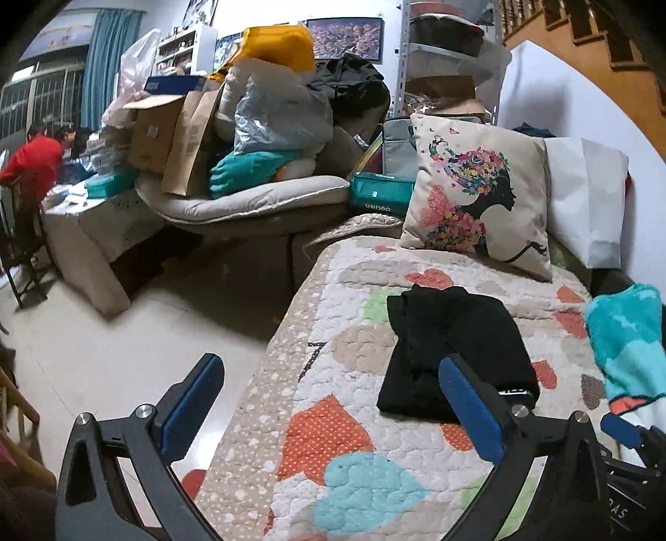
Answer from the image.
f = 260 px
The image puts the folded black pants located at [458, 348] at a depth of 24.2 centimetres.
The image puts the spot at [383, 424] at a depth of 21.8 centimetres.
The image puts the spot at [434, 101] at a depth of 78.9 centimetres.
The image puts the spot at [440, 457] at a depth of 18.4 centimetres.
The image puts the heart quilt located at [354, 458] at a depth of 18.9 centimetres.
